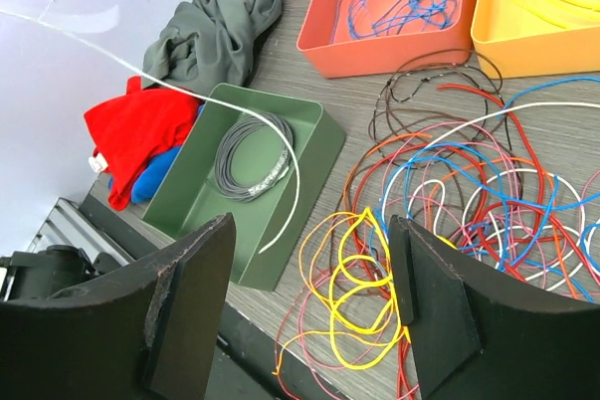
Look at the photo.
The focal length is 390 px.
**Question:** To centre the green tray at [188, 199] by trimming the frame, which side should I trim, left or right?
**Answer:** right

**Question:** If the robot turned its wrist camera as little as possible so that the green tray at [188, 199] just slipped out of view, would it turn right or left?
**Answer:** right

